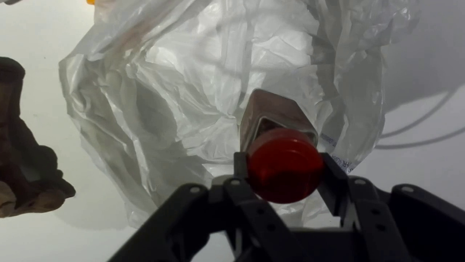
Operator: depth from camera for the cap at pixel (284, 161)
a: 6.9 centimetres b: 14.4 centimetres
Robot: b: 14.4 centimetres
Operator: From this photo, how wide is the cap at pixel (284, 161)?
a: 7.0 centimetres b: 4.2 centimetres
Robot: b: 4.2 centimetres
